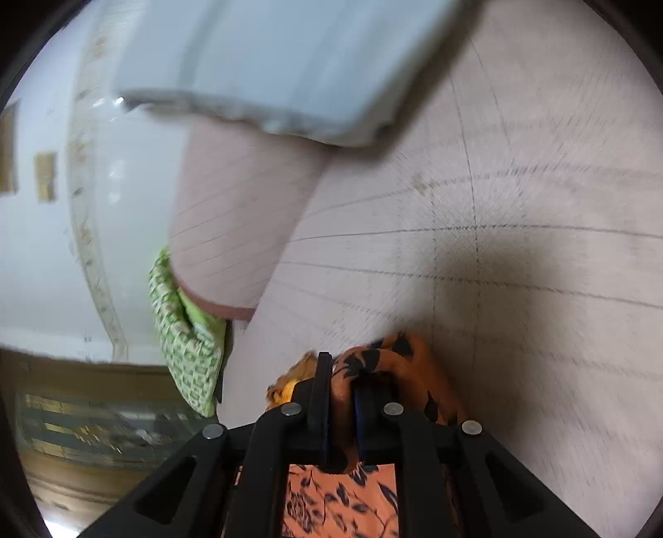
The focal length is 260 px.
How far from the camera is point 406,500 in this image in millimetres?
39

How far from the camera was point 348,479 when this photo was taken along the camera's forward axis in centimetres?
19.6

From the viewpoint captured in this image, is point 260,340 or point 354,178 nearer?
point 354,178

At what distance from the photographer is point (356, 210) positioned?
0.256m

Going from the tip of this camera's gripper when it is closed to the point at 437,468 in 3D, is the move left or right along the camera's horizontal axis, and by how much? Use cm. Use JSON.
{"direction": "right", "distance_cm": 2.3}

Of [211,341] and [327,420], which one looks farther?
[211,341]

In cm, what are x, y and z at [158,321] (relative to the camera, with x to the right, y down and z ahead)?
(-47.4, 8.0, 56.0)

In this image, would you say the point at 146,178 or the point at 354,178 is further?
the point at 146,178

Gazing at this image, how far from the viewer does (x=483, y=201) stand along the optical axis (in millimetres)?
141

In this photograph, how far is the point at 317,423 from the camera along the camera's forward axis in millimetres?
69

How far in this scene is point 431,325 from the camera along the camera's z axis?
0.174 m

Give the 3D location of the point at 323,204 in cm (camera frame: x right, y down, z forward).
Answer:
(-1.7, -11.2, 31.3)

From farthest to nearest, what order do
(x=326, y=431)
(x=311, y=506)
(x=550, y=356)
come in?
(x=311, y=506) > (x=550, y=356) > (x=326, y=431)

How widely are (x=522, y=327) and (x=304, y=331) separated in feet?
0.851

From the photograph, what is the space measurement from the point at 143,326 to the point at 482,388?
1.272m

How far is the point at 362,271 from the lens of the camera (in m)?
0.241

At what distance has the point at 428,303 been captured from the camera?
0.177 metres

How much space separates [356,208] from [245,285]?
0.984 feet

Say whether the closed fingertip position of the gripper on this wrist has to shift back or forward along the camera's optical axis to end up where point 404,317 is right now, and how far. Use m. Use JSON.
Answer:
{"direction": "forward", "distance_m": 0.066}

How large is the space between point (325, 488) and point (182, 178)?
1.637ft

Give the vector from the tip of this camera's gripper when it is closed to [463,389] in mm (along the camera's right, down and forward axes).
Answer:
(83, 29, 17)

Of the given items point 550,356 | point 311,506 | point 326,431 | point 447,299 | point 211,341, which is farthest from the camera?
point 211,341

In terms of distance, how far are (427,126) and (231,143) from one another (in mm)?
245

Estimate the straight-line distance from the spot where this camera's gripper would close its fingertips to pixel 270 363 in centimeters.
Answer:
32.0

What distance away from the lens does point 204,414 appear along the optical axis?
73.6 cm

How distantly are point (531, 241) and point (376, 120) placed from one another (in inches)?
5.46

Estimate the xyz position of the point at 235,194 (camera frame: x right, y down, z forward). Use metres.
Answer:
(-0.145, -0.140, 0.331)
